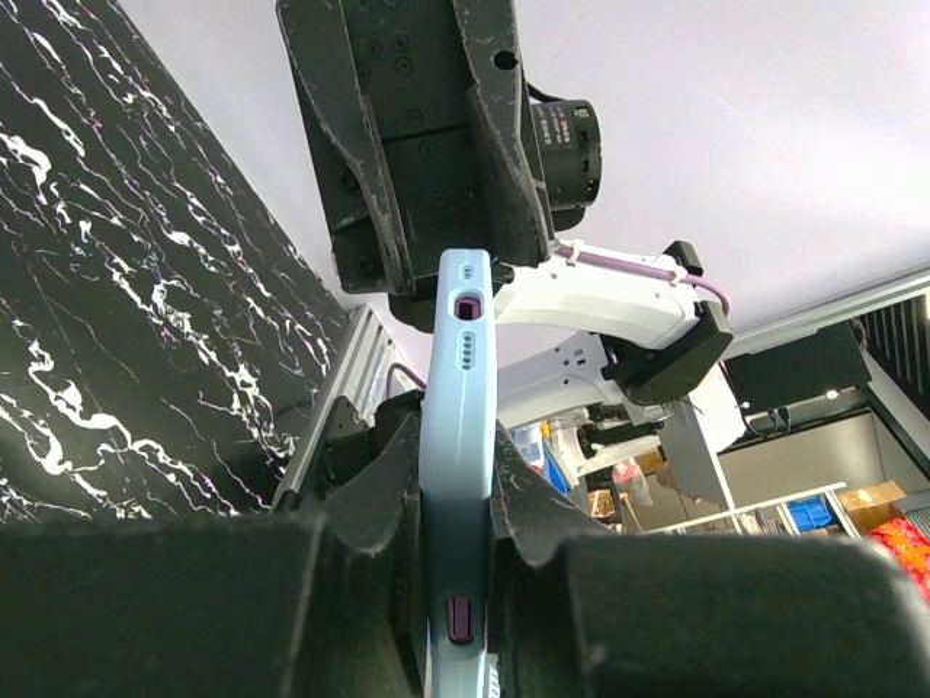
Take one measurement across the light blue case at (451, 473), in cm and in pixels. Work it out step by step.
Physical size ≈ 1.2 cm
Edge pixels: (418, 472), (491, 475)
Size in pixels = √((491 − 418)² + (475 − 472)²) = 73 px
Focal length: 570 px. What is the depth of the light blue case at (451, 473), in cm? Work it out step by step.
Distance = focal length × physical size / size in pixels = 570 × 1.2 / 73 = 9.4 cm
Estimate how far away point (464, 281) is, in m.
0.123
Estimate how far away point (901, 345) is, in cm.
403.7
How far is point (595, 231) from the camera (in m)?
0.808
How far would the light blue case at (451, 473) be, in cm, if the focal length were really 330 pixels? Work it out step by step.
Distance = focal length × physical size / size in pixels = 330 × 1.2 / 73 = 5.4 cm
